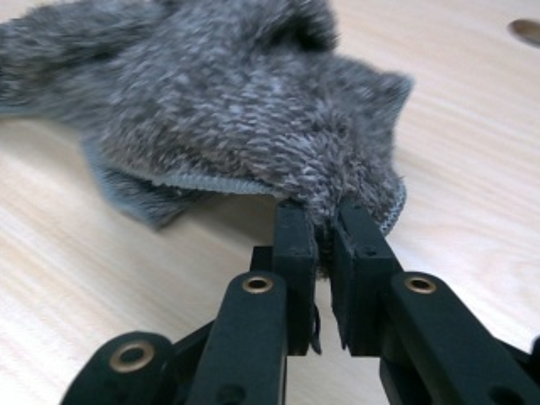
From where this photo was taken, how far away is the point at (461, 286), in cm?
about 17.1 centimeters
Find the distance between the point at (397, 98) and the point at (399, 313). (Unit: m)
about 0.131 meters
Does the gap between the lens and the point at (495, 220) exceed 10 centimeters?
yep
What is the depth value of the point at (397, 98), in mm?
about 171 millimeters
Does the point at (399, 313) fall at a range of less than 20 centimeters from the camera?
yep
